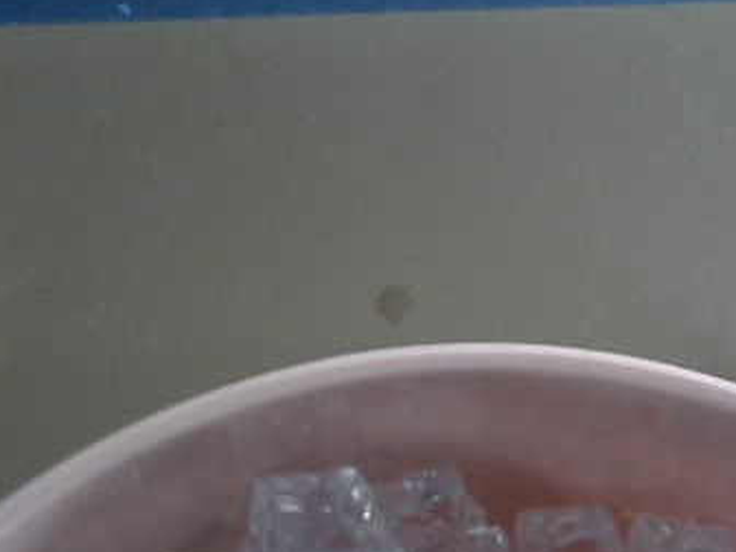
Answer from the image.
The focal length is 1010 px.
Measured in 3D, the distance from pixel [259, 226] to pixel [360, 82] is 4.1 cm.
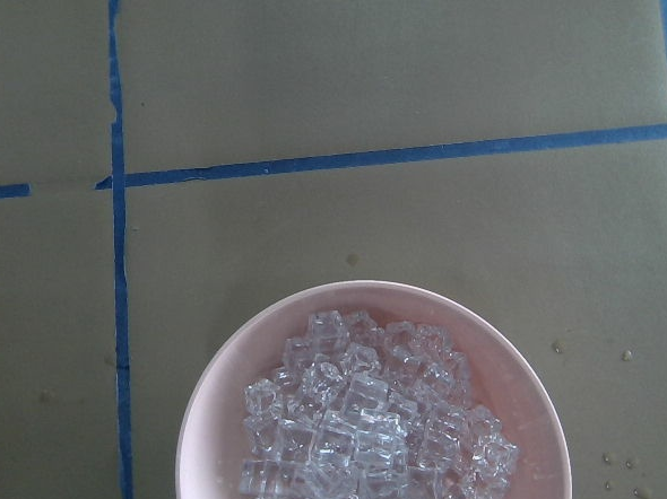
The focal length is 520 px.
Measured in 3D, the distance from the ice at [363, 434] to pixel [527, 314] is 14.0 cm.
